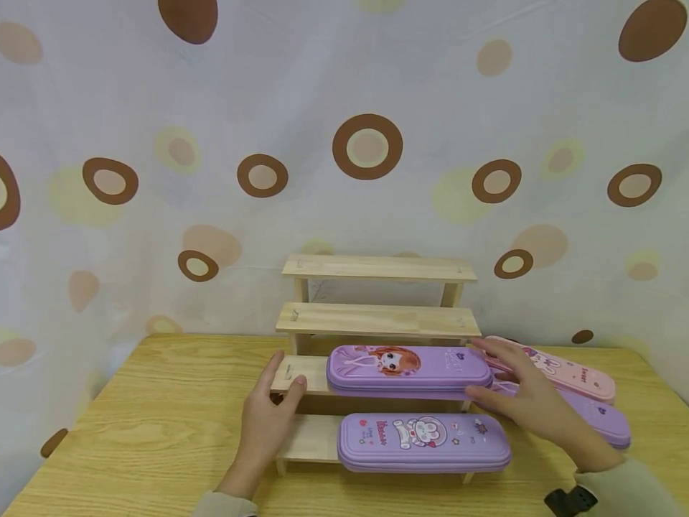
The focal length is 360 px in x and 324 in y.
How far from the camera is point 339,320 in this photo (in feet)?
1.744

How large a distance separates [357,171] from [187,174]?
0.824 ft

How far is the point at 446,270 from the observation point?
546mm

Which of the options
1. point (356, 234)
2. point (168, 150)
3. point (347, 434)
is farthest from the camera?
point (356, 234)

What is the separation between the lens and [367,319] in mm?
530

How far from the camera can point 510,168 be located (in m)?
0.522

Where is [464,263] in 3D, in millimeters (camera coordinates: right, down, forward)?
(189, 10, 557)

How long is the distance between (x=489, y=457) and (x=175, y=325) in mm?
610

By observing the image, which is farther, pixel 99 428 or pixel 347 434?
pixel 99 428

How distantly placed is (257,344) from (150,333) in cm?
21.4

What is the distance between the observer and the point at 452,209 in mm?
586

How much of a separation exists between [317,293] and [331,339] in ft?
0.452

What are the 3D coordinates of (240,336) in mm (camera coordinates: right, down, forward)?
(-217, 181, 744)

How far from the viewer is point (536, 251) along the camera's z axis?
2.091 ft

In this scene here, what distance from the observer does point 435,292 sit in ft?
2.071

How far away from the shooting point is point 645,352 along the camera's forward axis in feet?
2.355

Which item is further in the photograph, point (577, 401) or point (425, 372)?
point (577, 401)

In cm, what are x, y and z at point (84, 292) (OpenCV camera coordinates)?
(-41.1, 6.0, 56.9)

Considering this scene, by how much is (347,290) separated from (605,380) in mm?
456

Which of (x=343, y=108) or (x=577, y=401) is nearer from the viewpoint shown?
(x=343, y=108)

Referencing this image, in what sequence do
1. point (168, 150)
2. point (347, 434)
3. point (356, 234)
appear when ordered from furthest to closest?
point (356, 234) > point (168, 150) > point (347, 434)

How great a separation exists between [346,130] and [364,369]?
0.361m

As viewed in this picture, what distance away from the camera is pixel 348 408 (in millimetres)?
549
